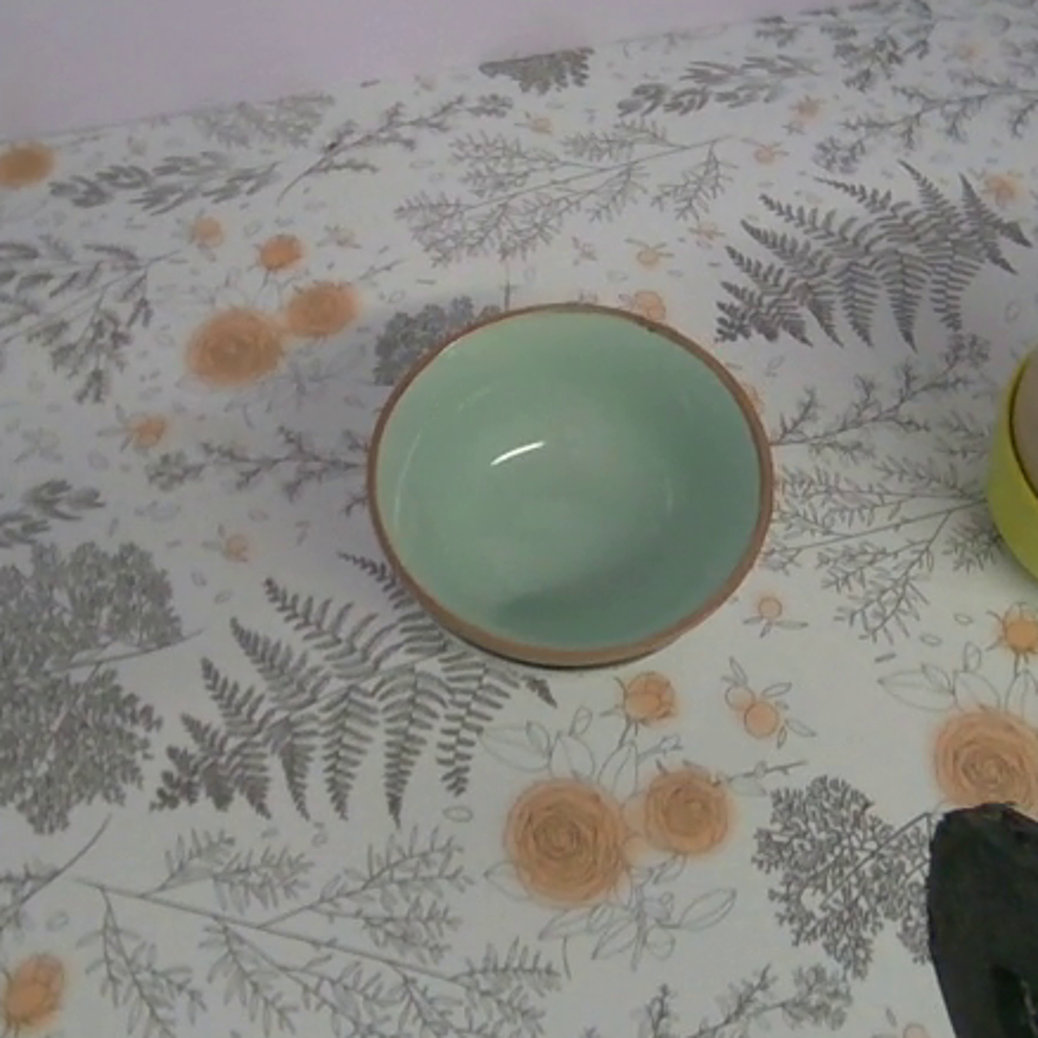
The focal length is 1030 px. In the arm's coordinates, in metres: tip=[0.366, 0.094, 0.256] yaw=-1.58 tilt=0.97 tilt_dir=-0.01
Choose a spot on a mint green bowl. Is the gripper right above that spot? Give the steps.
Mint green bowl: pixel (569, 479)
Going straight down, the gripper lands at: (452, 1029)
Error right in the image ≈ 0.042 m
Error up in the image ≈ 0.164 m
Image right, in the arm's axes = (cos(yaw), sin(yaw)) = (cos(-1.58), sin(-1.58)) = (-0.009, -1.000)
Image up, in the arm's axes = (-sin(yaw), cos(yaw)) = (1.000, -0.009)
Move = error right · image right + error up · image up = 0.042 · (-0.009, -1.000) + 0.164 · (1.000, -0.009) = (0.164, -0.043) m
Target = tip + move = (0.366, 0.094) + (0.164, -0.043) = (0.530, 0.051) m
Length of the move = √(0.164² + (-0.043)²) = 0.170 m
Lined up (within 0.02 m)? 0.170 ≥ 0.02, so no
